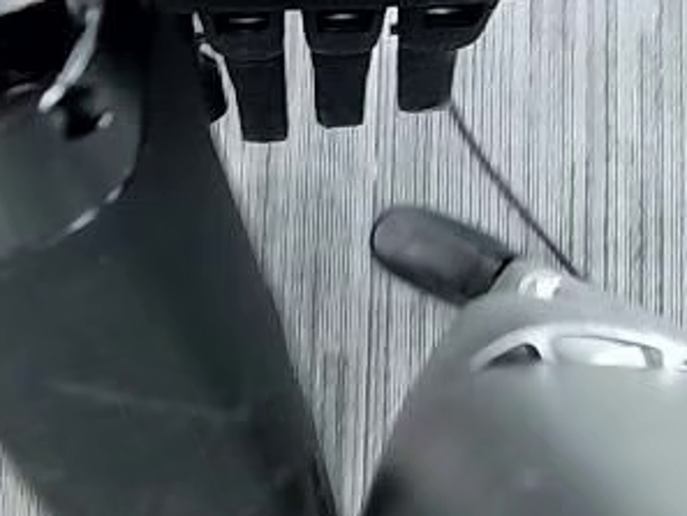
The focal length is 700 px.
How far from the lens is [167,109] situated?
2.44 inches

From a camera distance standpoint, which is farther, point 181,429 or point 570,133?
point 570,133

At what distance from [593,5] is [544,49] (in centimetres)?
5.3

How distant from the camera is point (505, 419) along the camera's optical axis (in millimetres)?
108

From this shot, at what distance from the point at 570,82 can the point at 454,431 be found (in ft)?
1.733

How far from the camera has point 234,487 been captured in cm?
8.5

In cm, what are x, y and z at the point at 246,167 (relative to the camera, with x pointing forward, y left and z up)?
(58.3, 8.3, 7.7)

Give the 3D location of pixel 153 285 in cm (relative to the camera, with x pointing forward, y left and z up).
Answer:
(6.5, 1.8, -0.3)

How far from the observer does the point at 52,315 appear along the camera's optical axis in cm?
6.1

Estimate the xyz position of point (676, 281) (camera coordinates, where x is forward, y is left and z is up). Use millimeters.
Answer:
(590, -257, -15)

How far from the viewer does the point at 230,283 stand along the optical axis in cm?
7.5

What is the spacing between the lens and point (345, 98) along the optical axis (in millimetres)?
134

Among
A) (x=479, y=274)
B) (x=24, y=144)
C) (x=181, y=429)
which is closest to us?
(x=24, y=144)

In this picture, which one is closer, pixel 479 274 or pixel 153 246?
pixel 153 246

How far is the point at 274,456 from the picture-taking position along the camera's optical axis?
89 mm

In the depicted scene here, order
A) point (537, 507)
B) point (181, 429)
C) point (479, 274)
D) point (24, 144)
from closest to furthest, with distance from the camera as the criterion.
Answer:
point (24, 144) → point (181, 429) → point (537, 507) → point (479, 274)

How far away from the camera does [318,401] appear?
1.934 feet

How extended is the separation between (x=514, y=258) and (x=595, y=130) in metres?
0.122

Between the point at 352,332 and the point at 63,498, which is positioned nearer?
the point at 63,498

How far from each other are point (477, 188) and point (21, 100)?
1.804ft

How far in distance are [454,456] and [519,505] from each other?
0.014 m

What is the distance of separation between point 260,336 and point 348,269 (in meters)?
0.503

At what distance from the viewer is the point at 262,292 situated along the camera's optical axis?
8.5cm
